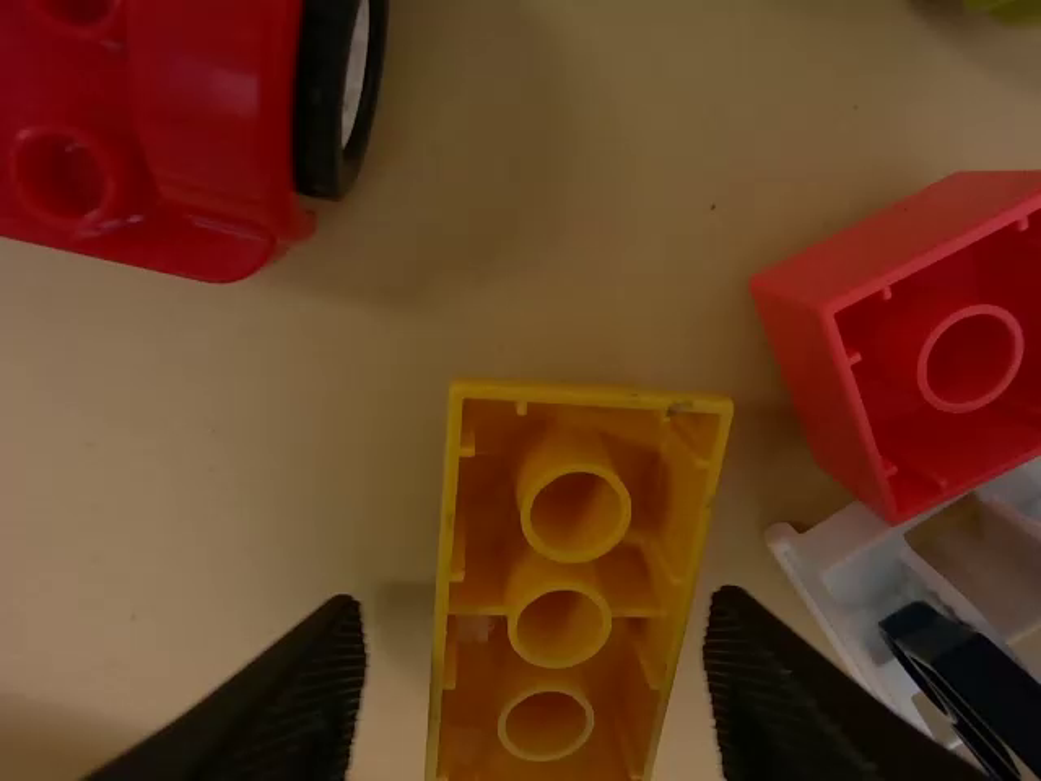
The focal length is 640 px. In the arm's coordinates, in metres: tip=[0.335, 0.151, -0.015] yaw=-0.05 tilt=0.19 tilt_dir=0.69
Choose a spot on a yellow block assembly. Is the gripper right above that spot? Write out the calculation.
Yellow block assembly: at (579, 488)
Going straight down, the gripper lands at: (537, 627)
Error right in the picture ≈ 0.006 m
Error up in the picture ≈ 0.024 m
Picture right, in the arm's axes = (cos(yaw), sin(yaw)) = (cos(-0.05), sin(-0.05)) = (0.999, -0.050)
Picture up, in the arm's axes = (-sin(yaw), cos(yaw)) = (0.050, 0.999)
Move = error right × picture right + error up × picture up = 0.006 × (0.999, -0.050) + 0.024 × (0.050, 0.999) = (0.007, 0.024) m
Target = tip + move = (0.335, 0.151) + (0.007, 0.024) = (0.342, 0.175) m
Length of the move = √(0.007² + 0.024²) = 0.025 m
Lined up (within 0.02 m)? 0.025 ≥ 0.02, so no
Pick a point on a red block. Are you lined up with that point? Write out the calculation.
Red block: at (901, 321)
Going straight down, the gripper lands at: (537, 627)
Error right in the picture ≈ 0.043 m
Error up in the picture ≈ 0.047 m
Picture right, in the arm's axes = (cos(yaw), sin(yaw)) = (cos(-0.05), sin(-0.05)) = (0.999, -0.050)
Picture up, in the arm's axes = (-sin(yaw), cos(yaw)) = (0.050, 0.999)
Move = error right × picture right + error up × picture up = 0.043 × (0.999, -0.050) + 0.047 × (0.050, 0.999) = (0.045, 0.045) m
Target = tip + move = (0.335, 0.151) + (0.045, 0.045) = (0.380, 0.196) m
Length of the move = √(0.045² + 0.045²) = 0.064 m
Lined up (within 0.02 m)? 0.064 ≥ 0.02, so no
